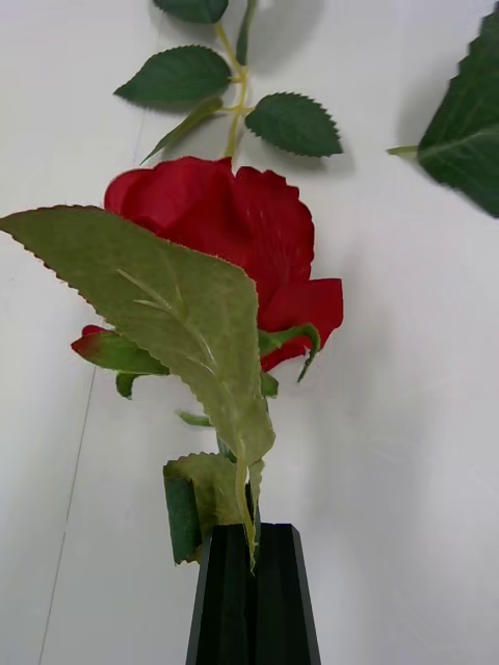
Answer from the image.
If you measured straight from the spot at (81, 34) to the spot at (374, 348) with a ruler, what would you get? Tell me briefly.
Just about 8.9 inches.
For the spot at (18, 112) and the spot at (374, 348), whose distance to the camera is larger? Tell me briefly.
The spot at (18, 112), it's more distant.
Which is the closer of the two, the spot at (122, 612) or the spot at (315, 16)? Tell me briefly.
Pretty sure it's the spot at (122, 612).
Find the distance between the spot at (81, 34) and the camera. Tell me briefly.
About 8.6 inches.
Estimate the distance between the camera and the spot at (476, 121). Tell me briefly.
6.2 inches, roughly.
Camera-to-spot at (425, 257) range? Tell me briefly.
The depth is 6.8 inches.
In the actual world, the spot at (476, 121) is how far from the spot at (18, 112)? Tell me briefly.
Estimated: 8.8 inches.
